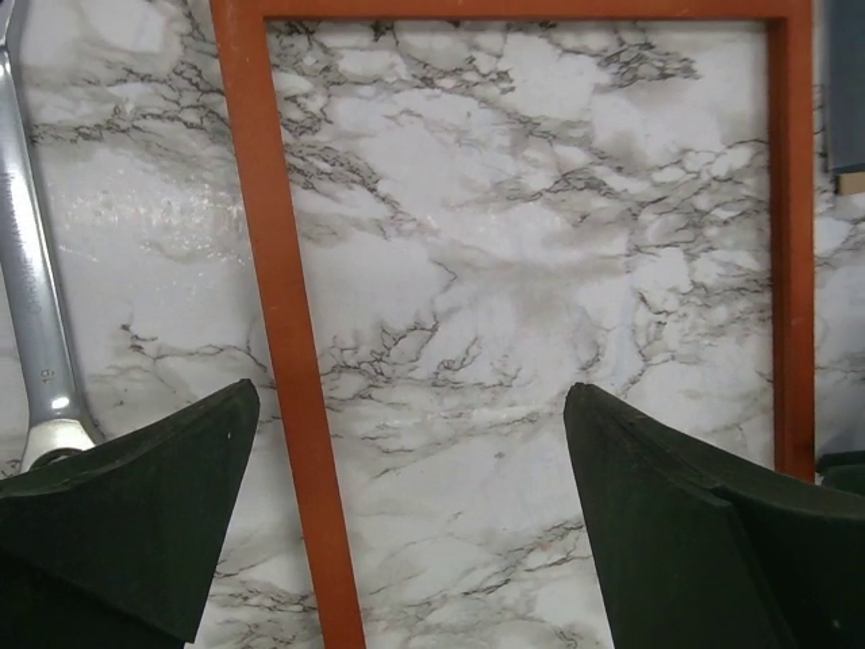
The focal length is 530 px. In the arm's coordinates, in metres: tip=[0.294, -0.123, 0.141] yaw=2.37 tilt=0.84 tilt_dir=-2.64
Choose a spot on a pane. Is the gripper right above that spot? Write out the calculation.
Pane: at (530, 202)
Going straight down, the gripper lands at: (345, 349)
Gap right in the picture ≈ 0.100 m
Gap up in the picture ≈ 0.078 m
Picture right, in the arm's axes = (cos(yaw), sin(yaw)) = (cos(2.37), sin(2.37)) = (-0.717, 0.697)
Picture up, in the arm's axes = (-sin(yaw), cos(yaw)) = (-0.697, -0.717)
Move = gap right * picture right + gap up * picture up = 0.100 * (-0.717, 0.697) + 0.078 * (-0.697, -0.717) = (-0.126, 0.014) m
New position = tip + move = (0.294, -0.123) + (-0.126, 0.014) = (0.168, -0.109) m
Length of the move = sqrt((-0.126)^2 + 0.014^2) = 0.127 m
Lined up (within 0.02 m)? 0.127 >= 0.02, so no
